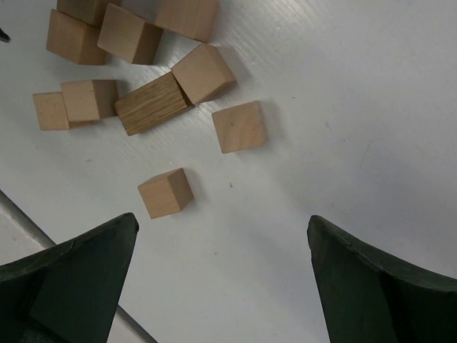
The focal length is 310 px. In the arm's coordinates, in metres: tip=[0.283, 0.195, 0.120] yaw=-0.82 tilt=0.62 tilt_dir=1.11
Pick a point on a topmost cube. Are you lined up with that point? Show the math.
Topmost cube: pixel (186, 14)
Spot straight below the gripper: (260, 165)
Error right in the picture ≈ -0.045 m
Error up in the picture ≈ 0.106 m
Picture right, in the arm's axes = (cos(yaw), sin(yaw)) = (cos(-0.82), sin(-0.82)) = (0.682, -0.731)
Picture up, in the arm's axes = (-sin(yaw), cos(yaw)) = (0.731, 0.682)
Move = error right × picture right + error up × picture up = -0.045 × (0.682, -0.731) + 0.106 × (0.731, 0.682) = (0.047, 0.105) m
Goal = tip + move = (0.283, 0.195) + (0.047, 0.105) = (0.330, 0.300) m
Distance to move = √(0.047² + 0.105²) = 0.115 m
Lined up (within 0.02 m)? 0.115 ≥ 0.02, so no
